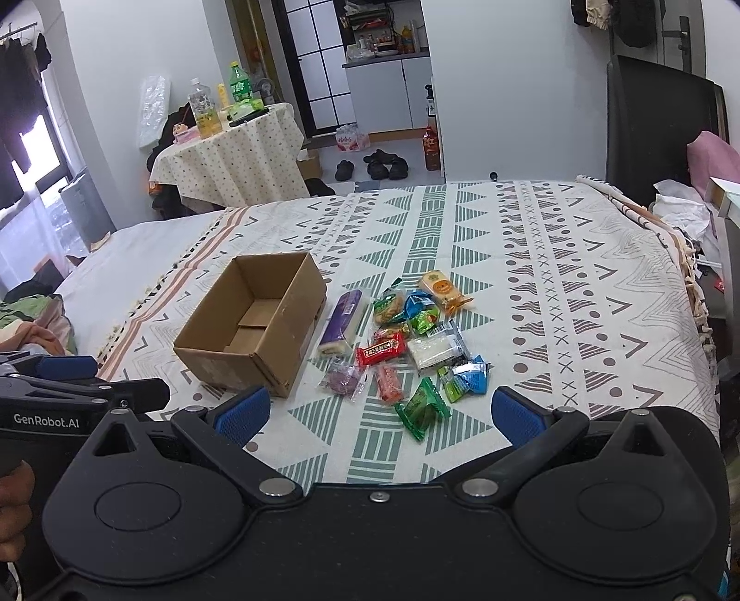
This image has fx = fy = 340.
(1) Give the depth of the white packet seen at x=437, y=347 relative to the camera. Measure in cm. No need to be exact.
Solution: 42cm
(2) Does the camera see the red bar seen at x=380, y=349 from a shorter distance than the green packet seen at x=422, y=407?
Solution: No
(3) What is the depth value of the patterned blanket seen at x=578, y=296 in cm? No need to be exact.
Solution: 46cm
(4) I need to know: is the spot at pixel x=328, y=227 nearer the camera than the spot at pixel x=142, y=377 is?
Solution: No
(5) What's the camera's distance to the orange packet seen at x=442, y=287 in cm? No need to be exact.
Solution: 50cm
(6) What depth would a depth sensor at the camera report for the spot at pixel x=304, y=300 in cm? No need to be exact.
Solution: 48cm
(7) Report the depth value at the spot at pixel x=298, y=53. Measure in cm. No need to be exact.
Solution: 273cm
